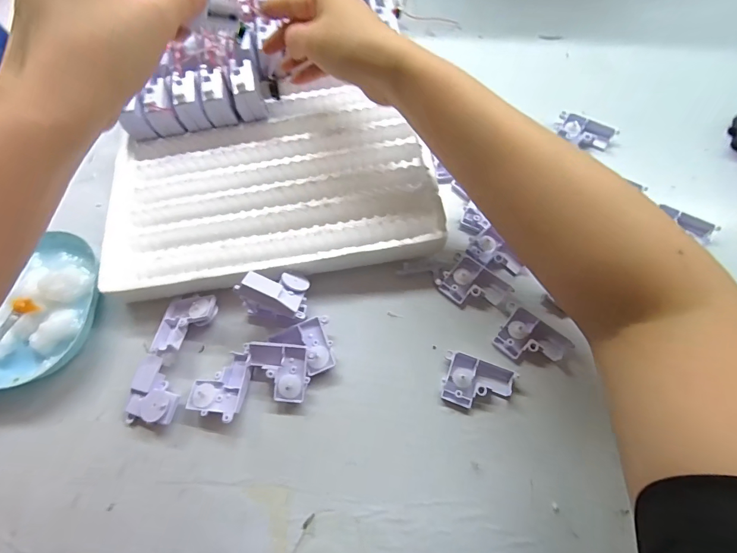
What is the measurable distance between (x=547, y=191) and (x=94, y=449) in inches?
14.43

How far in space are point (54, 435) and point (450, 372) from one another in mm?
310

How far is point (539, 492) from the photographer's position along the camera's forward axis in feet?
0.804

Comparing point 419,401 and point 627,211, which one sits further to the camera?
point 419,401

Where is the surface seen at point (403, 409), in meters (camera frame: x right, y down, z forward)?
(0.026, 0.097, 0.269)

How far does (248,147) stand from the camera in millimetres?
347

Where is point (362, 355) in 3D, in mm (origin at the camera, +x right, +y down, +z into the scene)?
(-4, 62, 287)

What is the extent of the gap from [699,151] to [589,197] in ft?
0.764

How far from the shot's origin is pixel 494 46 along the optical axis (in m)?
0.414

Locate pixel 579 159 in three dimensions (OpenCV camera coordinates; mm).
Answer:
(117, -65, 204)

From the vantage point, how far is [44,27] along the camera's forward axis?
0.563ft

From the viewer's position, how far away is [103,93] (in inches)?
7.12

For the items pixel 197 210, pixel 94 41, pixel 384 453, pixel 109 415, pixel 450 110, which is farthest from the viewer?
pixel 197 210

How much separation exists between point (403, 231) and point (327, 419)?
0.524 ft

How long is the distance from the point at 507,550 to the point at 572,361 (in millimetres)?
135

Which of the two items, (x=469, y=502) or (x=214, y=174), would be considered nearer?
(x=469, y=502)

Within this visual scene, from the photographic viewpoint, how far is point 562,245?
0.214 m

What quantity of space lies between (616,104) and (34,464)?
1.963 ft

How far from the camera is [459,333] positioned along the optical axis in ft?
0.951

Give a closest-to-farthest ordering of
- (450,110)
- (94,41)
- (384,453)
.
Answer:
(94,41), (450,110), (384,453)

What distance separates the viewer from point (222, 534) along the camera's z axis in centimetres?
25.1

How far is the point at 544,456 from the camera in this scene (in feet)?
0.826

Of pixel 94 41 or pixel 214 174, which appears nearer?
pixel 94 41
